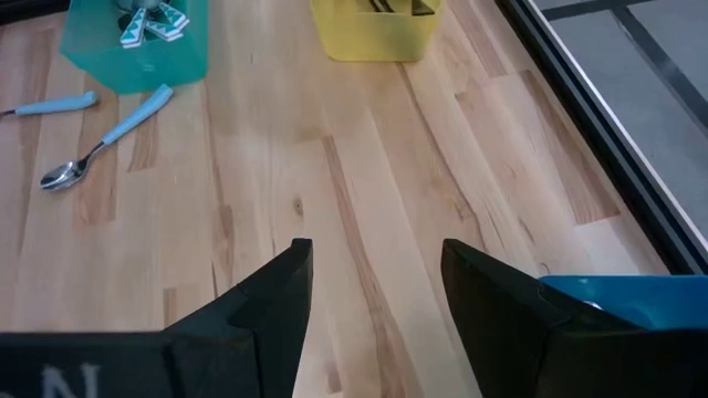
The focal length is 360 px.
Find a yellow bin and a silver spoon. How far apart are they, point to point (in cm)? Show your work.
Yellow bin: pixel (365, 34), depth ≈ 36.0 cm
Silver spoon: pixel (62, 177), depth ≈ 34.9 cm
Offset across the image ≈ 33.0 cm
Depth offset = 36.0 - 34.9 = 1.1 cm
Total distance = √(offset across the image² + depth offset²) = √(33.0² + 1.1²) = 33.0 cm
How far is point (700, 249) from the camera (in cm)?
27.0
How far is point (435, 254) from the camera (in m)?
0.30
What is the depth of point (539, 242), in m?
0.30
